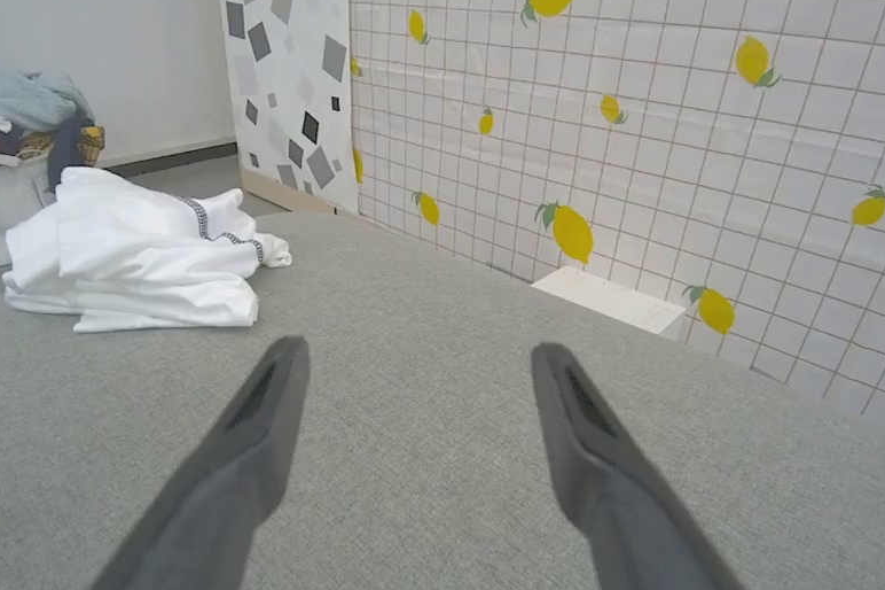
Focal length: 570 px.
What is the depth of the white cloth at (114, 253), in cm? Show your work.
Real size ≈ 17.3 cm
Opposite edges: (7, 238), (250, 274)
Apparent size = √((250 - 7)² + (274 - 238)²) = 246 px
Distance = focal length × real size / apparent size = 570 × 17.3 / 246 = 40.1 cm
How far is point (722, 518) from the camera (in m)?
0.261
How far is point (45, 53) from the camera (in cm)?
157.7
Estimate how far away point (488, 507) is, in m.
0.268
